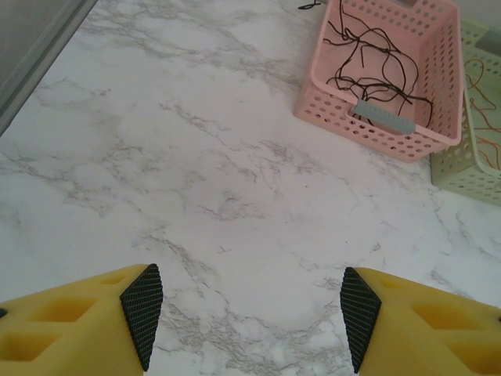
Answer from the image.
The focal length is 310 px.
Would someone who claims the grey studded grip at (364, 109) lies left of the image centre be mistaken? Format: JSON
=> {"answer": "yes"}
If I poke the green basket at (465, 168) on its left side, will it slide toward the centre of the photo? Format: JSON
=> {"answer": "no"}
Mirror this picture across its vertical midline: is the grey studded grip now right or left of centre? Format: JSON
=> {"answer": "left"}
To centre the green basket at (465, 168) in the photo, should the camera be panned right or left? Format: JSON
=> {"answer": "right"}
